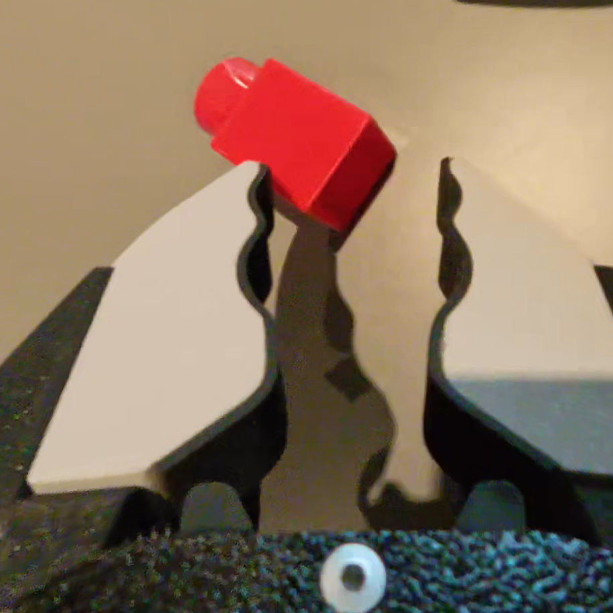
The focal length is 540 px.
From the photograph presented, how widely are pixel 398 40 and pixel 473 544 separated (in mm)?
155

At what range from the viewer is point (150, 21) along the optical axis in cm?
20.1

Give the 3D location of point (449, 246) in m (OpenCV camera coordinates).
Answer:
(0.028, -0.012, 0.100)

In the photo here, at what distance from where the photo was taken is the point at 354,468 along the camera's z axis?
6.55 inches

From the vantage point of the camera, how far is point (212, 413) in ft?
0.242

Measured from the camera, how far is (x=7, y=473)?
7.0cm

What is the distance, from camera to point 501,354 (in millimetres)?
78

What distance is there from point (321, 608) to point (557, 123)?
0.142m

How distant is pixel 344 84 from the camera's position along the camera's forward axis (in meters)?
0.171

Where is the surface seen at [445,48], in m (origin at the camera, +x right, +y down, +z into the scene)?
(0.045, -0.083, 0.159)

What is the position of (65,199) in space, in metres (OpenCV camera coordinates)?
(-0.090, -0.042, 0.211)

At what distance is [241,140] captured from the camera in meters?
0.149

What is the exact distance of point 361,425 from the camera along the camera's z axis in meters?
0.166

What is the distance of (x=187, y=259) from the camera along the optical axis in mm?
98
